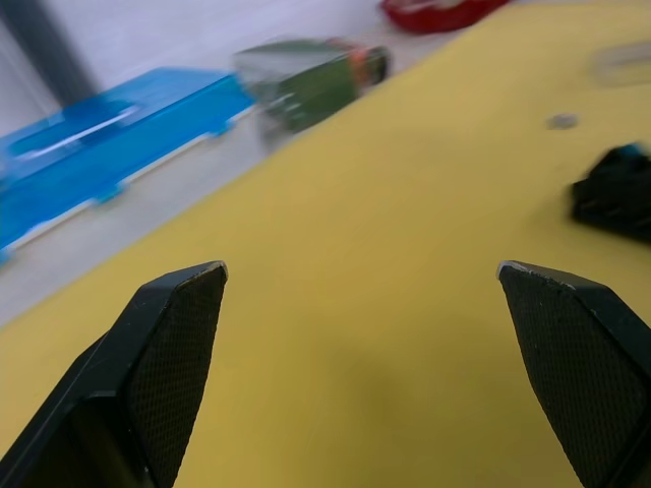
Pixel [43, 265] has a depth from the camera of 0.33 m.
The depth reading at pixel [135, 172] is 0.35 m.
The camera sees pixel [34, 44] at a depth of 0.54 m.
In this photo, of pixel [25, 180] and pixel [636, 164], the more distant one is pixel [25, 180].
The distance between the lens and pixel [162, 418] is 0.07 m.
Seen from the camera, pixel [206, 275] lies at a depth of 0.09 m.
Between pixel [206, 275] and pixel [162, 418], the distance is 0.03 m.
